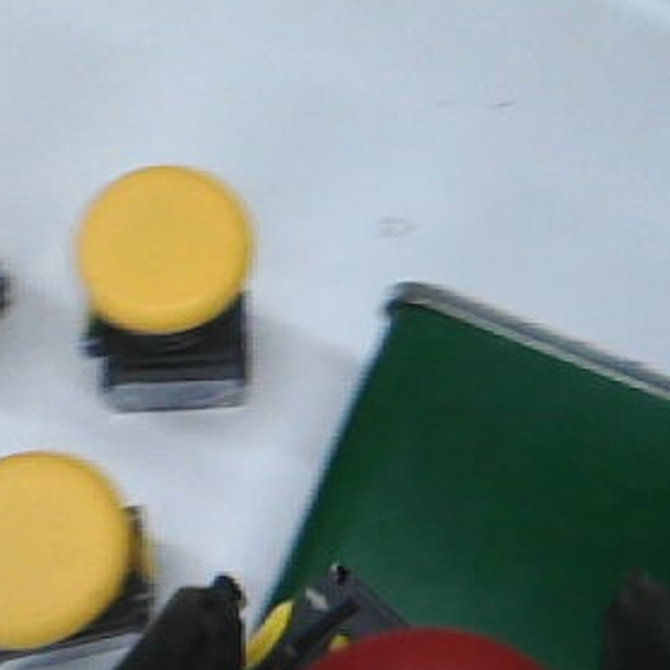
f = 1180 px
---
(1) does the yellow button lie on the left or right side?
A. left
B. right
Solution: A.
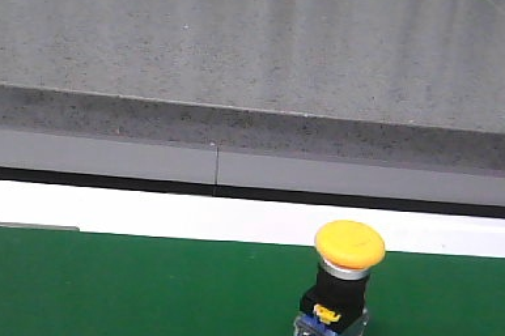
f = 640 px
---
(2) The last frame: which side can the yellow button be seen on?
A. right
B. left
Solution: A.
